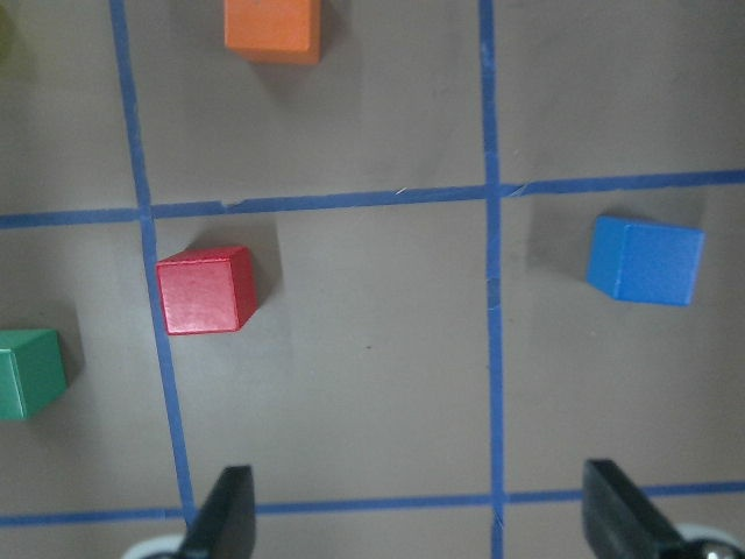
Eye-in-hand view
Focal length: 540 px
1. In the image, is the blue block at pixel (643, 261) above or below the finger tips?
above
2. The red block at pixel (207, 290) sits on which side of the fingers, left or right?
left
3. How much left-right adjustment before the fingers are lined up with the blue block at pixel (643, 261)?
0.153 meters right
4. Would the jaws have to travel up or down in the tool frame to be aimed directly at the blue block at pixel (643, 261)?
up
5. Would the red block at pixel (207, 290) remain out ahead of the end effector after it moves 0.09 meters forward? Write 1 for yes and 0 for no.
1
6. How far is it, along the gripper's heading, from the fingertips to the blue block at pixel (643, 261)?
0.180 meters
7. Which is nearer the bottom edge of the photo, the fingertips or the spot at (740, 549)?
the spot at (740, 549)
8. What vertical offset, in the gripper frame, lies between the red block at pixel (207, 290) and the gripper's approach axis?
0.030 meters up
